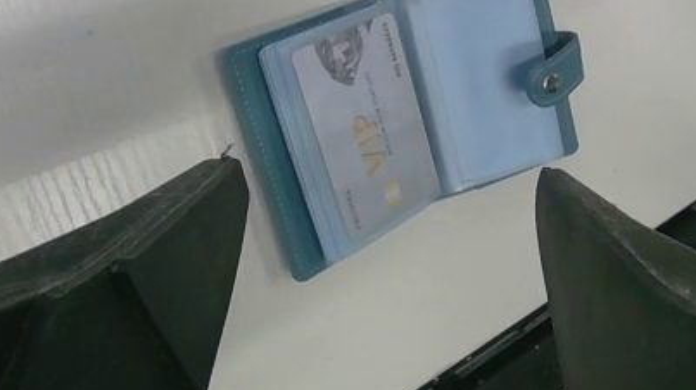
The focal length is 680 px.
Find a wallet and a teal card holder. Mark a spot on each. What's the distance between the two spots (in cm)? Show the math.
Wallet: at (411, 95), depth ≈ 30.3 cm
Teal card holder: at (493, 85), depth ≈ 31.6 cm
Difference in the image plane ≈ 3.8 cm
Depth difference = 31.6 - 30.3 = 1.3 cm
Total distance = sqrt(difference in the image plane^2 + depth difference^2) = sqrt(3.8^2 + 1.3^2) = 4.0 cm
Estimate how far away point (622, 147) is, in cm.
40.8
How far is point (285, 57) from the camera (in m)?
0.26
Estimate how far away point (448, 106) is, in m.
0.31
